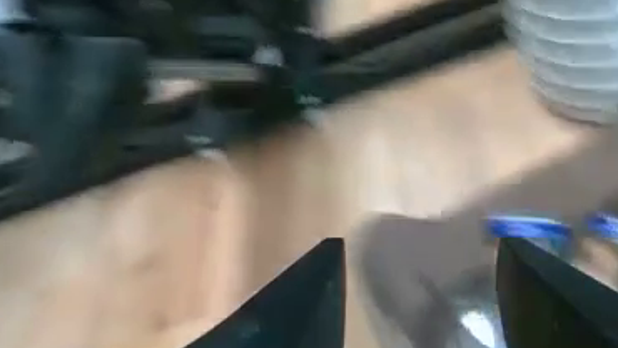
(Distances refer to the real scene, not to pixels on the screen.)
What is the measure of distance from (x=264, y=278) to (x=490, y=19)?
11.36 inches

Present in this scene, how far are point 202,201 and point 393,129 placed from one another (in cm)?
17.6

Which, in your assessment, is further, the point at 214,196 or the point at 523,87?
the point at 214,196

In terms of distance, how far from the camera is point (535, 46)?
33.2 centimetres

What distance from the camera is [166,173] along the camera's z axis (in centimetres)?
53.5

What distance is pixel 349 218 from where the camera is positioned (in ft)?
1.304

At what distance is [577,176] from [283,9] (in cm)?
28.9

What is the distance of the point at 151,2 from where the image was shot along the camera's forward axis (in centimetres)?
28.7

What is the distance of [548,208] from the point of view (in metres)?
0.313

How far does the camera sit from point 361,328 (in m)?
0.335

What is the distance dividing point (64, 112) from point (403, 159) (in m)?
0.240

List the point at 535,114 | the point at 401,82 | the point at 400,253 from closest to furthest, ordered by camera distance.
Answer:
the point at 400,253 < the point at 535,114 < the point at 401,82

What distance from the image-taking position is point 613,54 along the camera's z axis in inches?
11.62

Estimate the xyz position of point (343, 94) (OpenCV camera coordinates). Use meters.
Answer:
(0.032, -0.070, 0.480)

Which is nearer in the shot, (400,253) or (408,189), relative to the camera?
(400,253)

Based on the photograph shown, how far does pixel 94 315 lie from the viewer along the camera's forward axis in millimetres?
447

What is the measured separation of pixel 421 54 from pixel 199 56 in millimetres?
236

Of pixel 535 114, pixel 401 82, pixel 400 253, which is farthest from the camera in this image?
pixel 401 82

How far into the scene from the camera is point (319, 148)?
0.462m

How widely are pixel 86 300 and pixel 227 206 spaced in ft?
0.449

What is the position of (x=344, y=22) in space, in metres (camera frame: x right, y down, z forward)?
(0.038, -0.156, 0.557)

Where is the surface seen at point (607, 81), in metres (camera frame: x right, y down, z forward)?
(0.182, -0.057, 0.312)

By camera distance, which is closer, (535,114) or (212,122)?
(535,114)
